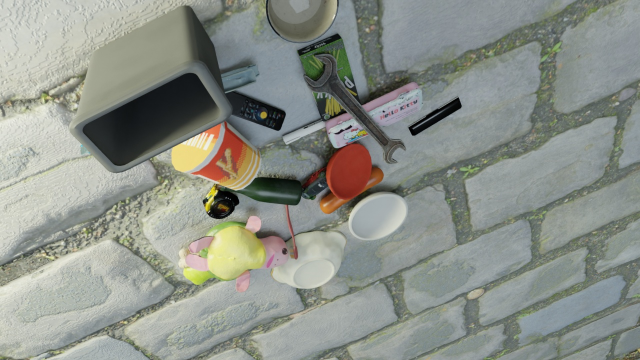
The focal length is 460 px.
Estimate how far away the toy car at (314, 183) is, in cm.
99.7
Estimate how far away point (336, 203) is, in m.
1.018
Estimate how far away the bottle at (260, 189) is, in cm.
95.7
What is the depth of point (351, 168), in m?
0.958
